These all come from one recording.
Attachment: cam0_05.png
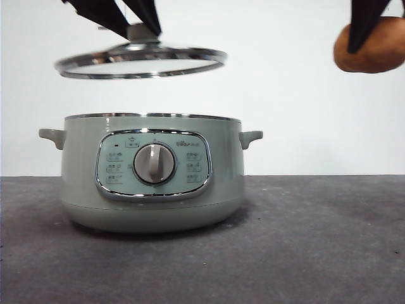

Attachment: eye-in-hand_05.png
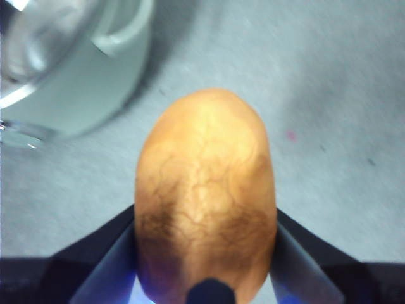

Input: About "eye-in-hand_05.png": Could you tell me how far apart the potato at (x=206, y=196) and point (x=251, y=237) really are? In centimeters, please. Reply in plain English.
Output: It comes to 1.9 centimeters.
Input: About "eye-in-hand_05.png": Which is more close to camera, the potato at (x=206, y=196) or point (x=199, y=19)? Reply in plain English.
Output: The potato at (x=206, y=196) is nearer.
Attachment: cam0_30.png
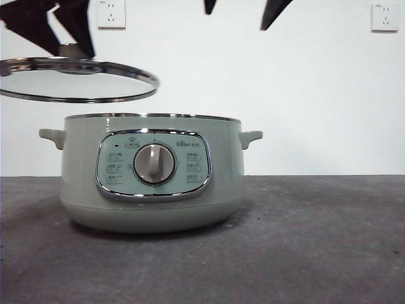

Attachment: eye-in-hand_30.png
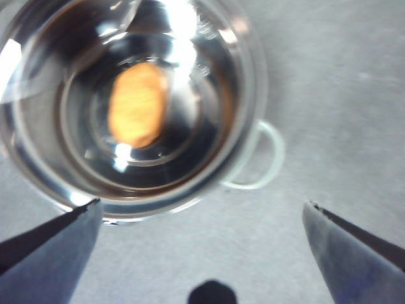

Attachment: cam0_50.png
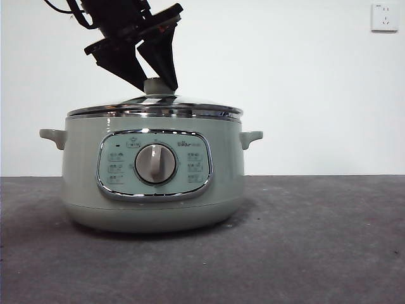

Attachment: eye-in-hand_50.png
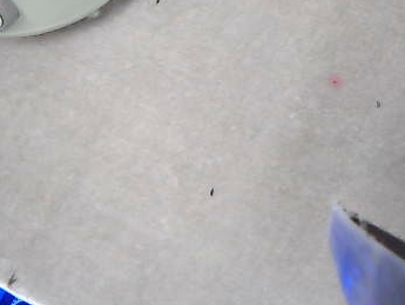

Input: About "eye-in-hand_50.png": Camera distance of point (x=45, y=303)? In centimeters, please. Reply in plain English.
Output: Maybe 39.2 centimeters.
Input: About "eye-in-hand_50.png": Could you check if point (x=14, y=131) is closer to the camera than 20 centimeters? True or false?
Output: false
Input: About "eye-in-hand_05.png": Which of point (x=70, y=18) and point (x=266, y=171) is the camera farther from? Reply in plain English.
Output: Point (x=70, y=18), I'd say.
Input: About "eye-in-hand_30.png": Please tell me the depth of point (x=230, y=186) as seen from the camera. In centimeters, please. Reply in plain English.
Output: The depth is 39.5 centimeters.
